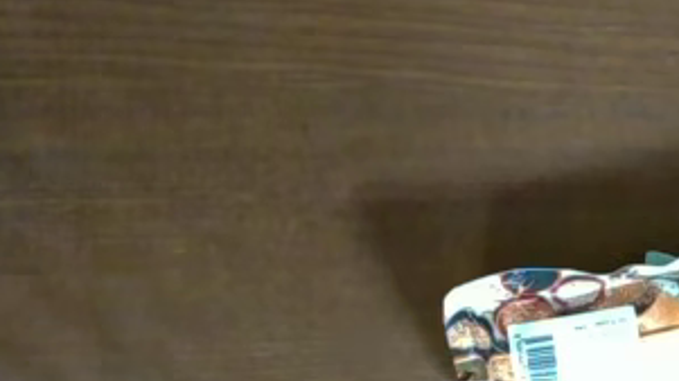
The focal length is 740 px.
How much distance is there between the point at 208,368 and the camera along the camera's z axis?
303mm

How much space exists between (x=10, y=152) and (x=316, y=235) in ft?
0.385

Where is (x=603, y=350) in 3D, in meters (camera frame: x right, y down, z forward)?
(0.100, 0.061, 0.264)

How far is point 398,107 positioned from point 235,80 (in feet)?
0.211

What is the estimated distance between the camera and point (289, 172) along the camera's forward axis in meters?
0.301

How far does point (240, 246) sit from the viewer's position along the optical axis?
0.301m

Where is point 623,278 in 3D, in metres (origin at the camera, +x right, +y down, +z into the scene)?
(0.107, 0.033, 0.263)

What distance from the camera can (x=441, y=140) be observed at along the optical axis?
30.2cm

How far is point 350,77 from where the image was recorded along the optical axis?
0.985 feet

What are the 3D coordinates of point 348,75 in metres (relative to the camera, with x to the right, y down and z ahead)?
(0.005, -0.046, 0.300)

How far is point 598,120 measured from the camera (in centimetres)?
30.3

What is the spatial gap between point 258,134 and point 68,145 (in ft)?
0.230

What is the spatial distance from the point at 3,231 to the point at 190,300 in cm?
7.3

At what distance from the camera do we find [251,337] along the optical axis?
0.992 feet

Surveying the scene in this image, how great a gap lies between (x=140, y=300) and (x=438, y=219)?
12.2cm

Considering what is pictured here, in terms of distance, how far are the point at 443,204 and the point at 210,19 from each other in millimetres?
116

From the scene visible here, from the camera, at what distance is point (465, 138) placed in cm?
30.2

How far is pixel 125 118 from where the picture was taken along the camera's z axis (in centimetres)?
29.9
